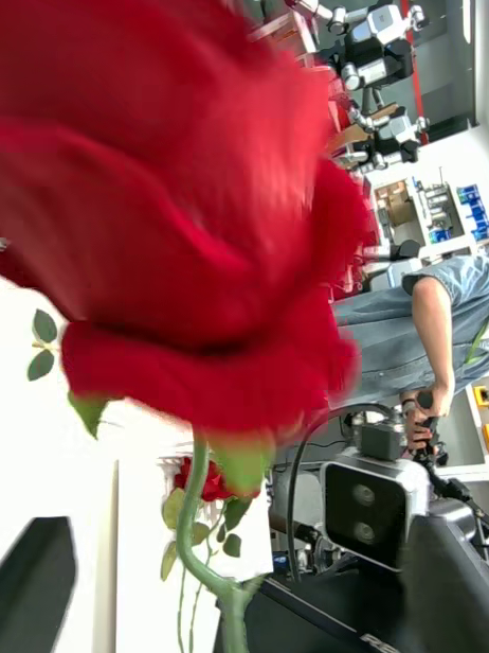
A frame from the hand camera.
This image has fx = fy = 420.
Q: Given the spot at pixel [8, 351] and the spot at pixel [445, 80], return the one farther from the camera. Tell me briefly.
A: It would be the spot at pixel [445, 80].
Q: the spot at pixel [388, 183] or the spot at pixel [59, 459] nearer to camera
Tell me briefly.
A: The spot at pixel [59, 459], it seems.
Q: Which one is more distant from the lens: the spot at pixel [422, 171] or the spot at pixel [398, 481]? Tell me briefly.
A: That's the spot at pixel [422, 171].
